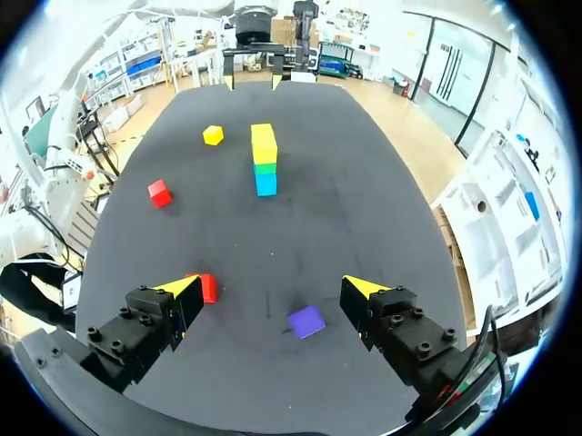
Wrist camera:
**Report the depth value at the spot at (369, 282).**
About 0.23 m

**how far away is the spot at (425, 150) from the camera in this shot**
About 1.83 m

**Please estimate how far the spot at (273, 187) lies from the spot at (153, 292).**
About 0.24 m

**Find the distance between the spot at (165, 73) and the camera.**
About 2.65 m

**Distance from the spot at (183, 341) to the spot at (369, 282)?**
About 0.26 m

